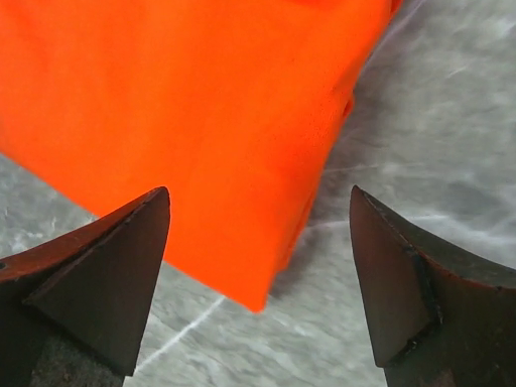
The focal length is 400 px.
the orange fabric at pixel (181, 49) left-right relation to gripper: left
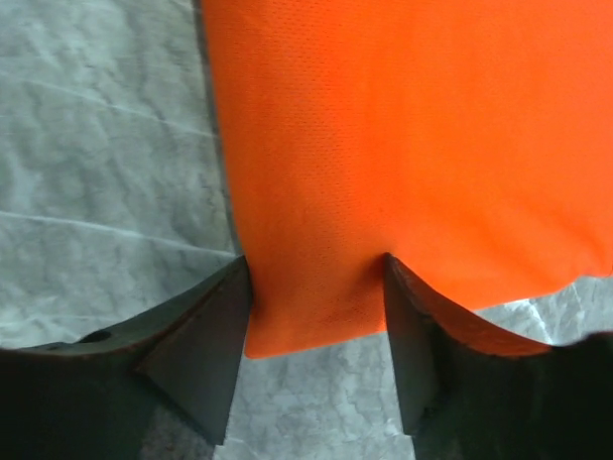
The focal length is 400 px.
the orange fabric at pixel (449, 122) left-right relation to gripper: right
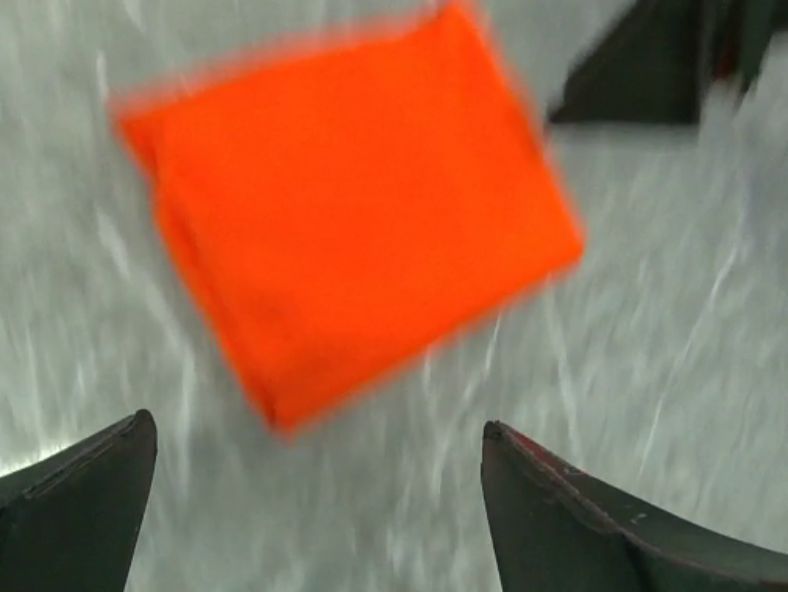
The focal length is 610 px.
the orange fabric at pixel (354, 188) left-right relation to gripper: right
